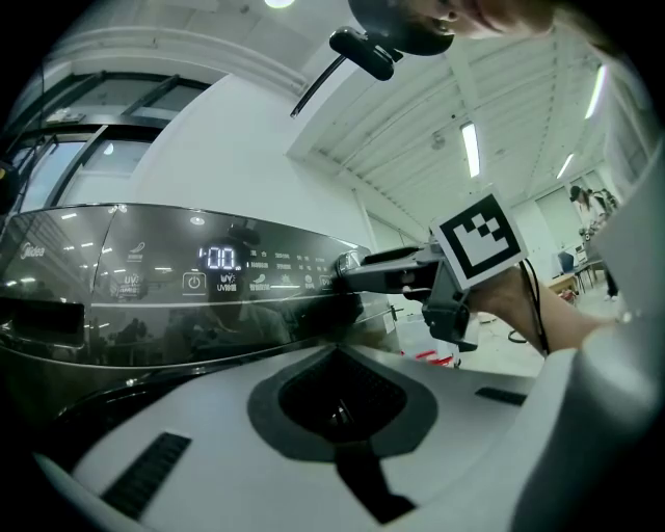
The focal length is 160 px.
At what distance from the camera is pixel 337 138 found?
5.402 ft

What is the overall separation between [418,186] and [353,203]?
5.500 feet

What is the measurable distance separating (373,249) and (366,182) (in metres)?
1.304

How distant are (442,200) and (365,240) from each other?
2.893 meters

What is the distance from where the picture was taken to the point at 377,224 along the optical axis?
2785 millimetres

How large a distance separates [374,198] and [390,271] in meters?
2.859

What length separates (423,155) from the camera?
200.4 centimetres

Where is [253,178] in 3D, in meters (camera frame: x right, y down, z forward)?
(-0.650, -0.714, 1.101)

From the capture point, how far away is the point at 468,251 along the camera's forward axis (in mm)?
101

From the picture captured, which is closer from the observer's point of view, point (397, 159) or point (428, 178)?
point (397, 159)

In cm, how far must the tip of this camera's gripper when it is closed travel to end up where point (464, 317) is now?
13.6

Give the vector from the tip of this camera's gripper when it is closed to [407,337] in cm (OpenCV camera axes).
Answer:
(65.7, 58.3, 113.5)

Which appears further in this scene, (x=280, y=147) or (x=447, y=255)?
(x=280, y=147)

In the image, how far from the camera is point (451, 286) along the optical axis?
0.117 m

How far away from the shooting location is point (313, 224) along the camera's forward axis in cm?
139.7

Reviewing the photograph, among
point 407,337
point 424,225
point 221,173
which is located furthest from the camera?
point 424,225

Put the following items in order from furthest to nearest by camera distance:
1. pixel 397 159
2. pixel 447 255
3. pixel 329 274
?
pixel 397 159
pixel 329 274
pixel 447 255

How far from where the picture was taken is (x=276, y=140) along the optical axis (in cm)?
146.1

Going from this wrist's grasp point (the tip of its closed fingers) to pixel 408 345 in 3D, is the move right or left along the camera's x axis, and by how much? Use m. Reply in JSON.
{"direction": "right", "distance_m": 0.670}

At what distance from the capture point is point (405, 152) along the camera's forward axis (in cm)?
194.6

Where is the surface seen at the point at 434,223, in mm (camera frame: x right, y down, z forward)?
(83, -34, 113)

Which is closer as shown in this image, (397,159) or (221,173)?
(221,173)

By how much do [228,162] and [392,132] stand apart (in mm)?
1982

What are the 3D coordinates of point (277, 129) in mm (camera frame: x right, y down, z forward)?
(-694, -1726, 1550)

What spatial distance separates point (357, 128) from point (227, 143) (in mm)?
1478

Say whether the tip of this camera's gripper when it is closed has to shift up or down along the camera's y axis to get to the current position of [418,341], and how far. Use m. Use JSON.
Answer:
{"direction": "down", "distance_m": 0.600}

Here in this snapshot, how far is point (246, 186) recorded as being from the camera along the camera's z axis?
40.80 inches
